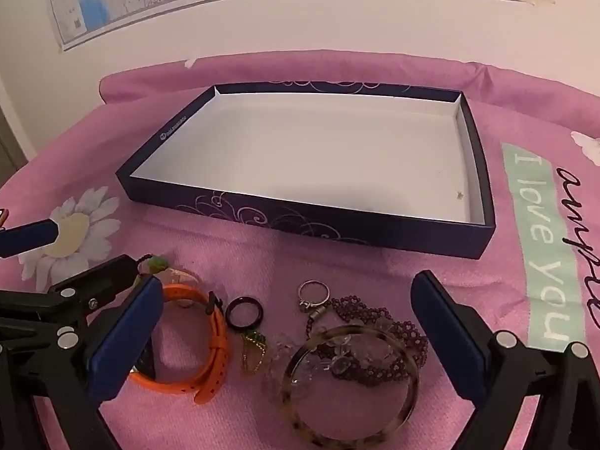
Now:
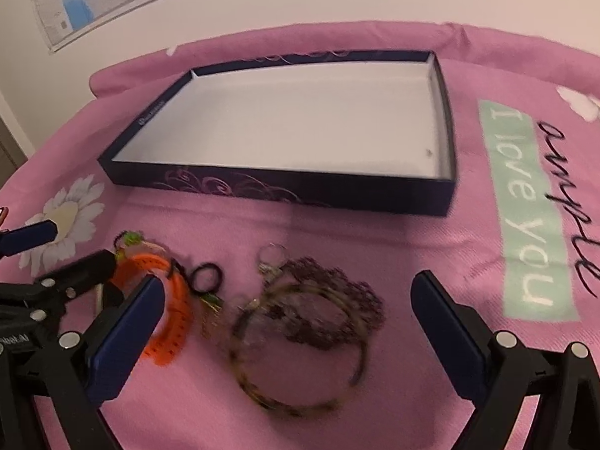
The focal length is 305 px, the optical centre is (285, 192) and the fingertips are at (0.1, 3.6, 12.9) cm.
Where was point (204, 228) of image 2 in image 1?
[237, 258]
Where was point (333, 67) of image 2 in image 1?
[362, 99]
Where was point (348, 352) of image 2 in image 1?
[396, 388]
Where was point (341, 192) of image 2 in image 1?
[383, 232]
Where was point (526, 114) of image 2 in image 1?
[545, 160]
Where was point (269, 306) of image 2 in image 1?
[317, 345]
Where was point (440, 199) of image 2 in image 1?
[474, 243]
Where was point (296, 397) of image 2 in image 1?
[345, 432]
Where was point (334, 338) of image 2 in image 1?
[384, 375]
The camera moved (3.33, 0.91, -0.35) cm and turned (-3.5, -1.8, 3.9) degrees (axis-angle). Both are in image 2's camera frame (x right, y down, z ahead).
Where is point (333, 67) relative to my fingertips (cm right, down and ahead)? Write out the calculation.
Match in image 1: (362, 99)
Lens distortion: small
Without the rotation = (362, 99) rotated by (3.5, 1.8, -3.9) degrees = (367, 72)
Parallax in x = 367 - 333 = 34 px
Pixels from centre = 367 - 285 = 82 px
Depth = (focal length * move right - pixels from centre * move ahead) / parallax = (305 * 3.33 - 82 * (-0.35)) / 34 = (1015.65 - (-28.7)) / 34 = 1044.35 / 34 = 30.7 cm
Right of the camera: about 5.2 cm
Down from the camera: about -13.5 cm
Offset = (right, down, depth) - fingertips = (5.2, -13.5, 30.7) - (0.1, 3.6, 12.9) = (5.1, -17.1, 17.8) cm
Between the fingers? no
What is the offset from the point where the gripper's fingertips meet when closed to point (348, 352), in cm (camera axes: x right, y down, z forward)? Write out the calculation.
Match in image 1: (396, 388)
Lens distortion: too large to triangulate
Estimated depth: about 12.6 cm
Right of the camera: about 2.9 cm
Down from the camera: about 7.4 cm
Offset = (right, down, depth) - fingertips = (2.9, 7.4, 12.6) - (0.1, 3.6, 12.9) = (2.8, 3.8, -0.3) cm
Between the fingers? no
